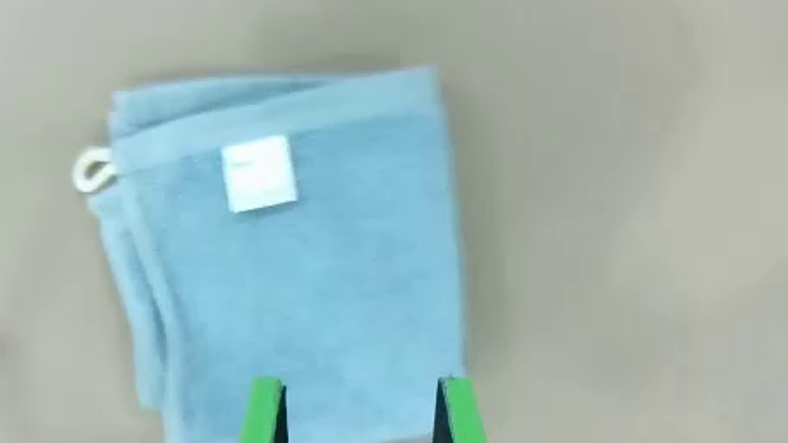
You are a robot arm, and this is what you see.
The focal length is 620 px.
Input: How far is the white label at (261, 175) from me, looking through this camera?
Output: 29.4 cm
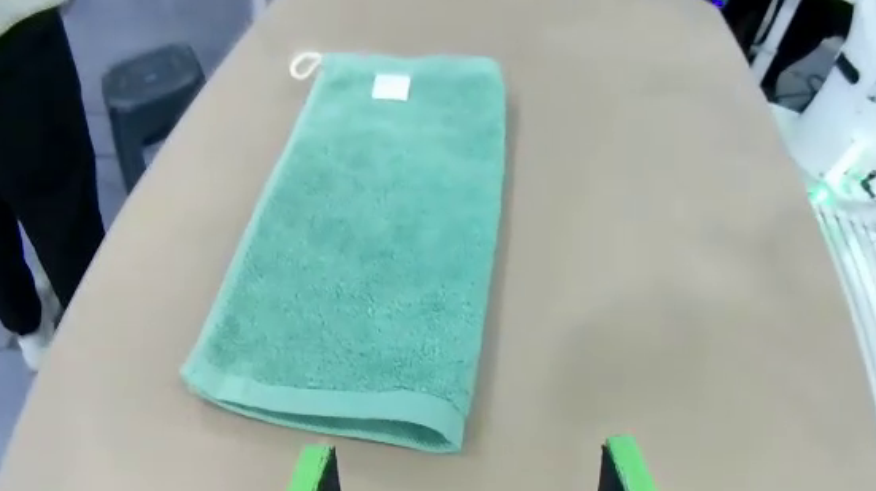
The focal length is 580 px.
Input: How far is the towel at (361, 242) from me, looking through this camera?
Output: 39.1 cm
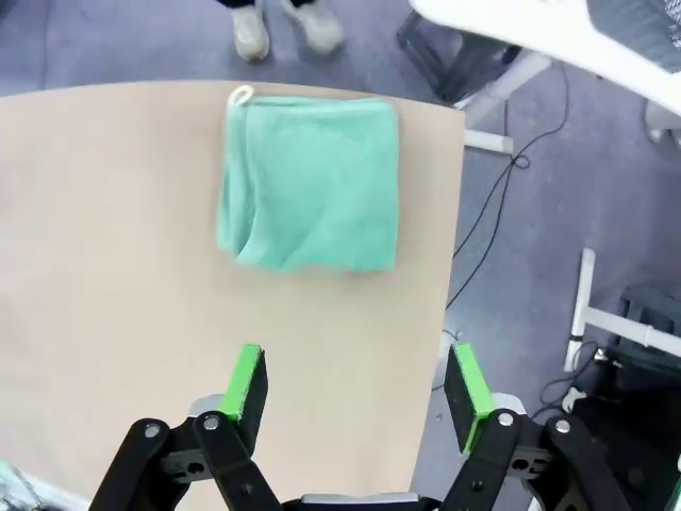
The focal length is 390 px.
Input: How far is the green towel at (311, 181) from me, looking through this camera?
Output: 36.4 cm
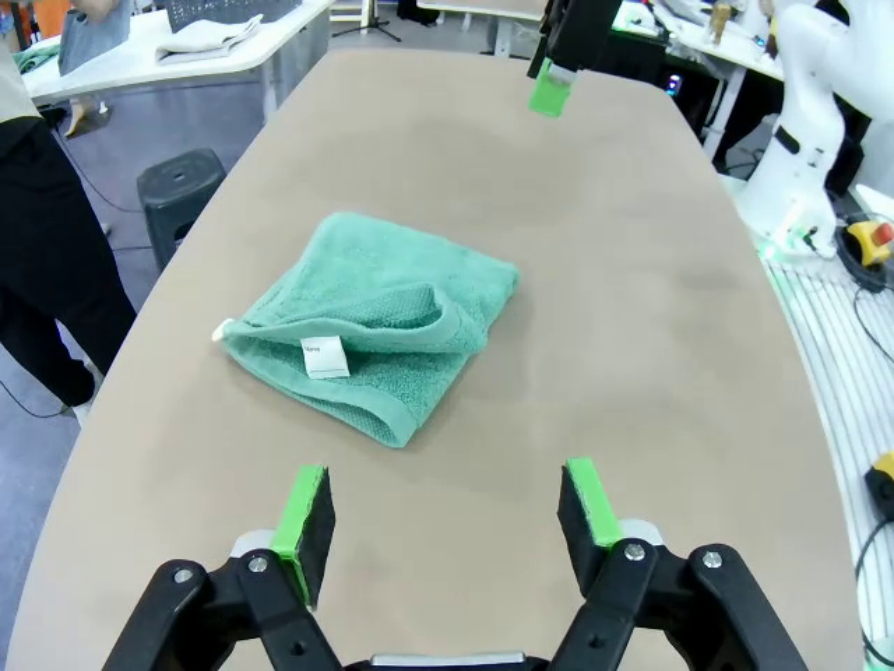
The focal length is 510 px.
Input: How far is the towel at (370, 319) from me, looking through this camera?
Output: 37.0 cm
